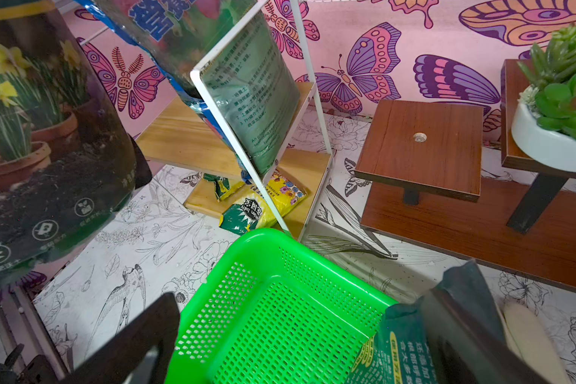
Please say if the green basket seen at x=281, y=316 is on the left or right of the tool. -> left
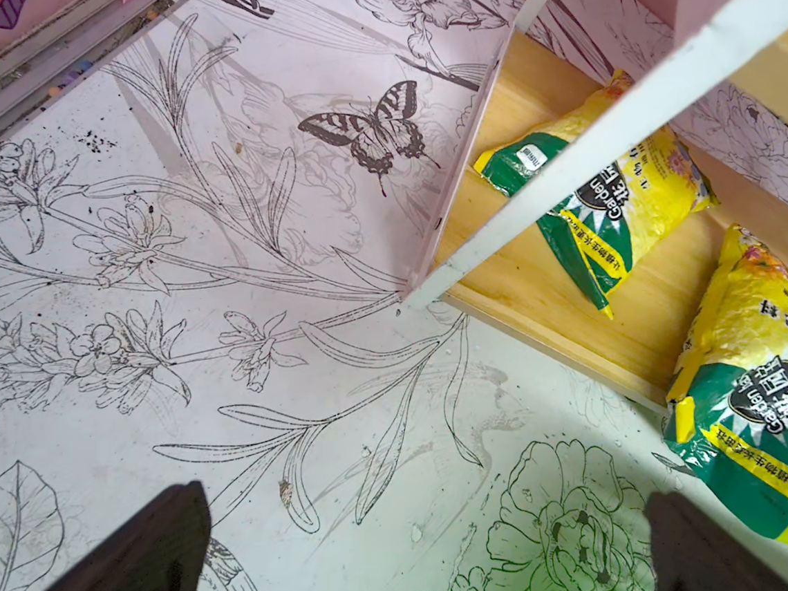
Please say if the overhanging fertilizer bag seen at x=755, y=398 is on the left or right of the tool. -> right
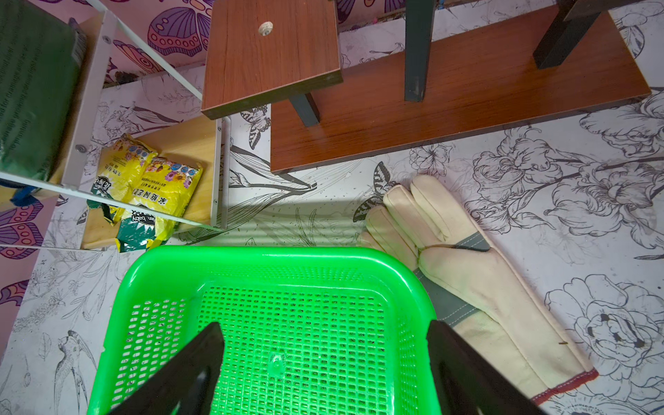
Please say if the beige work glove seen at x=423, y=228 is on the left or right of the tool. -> right
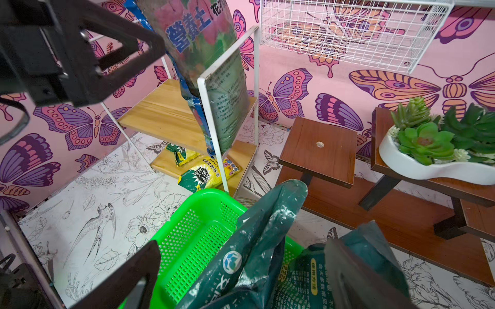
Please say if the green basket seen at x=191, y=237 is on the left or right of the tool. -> left
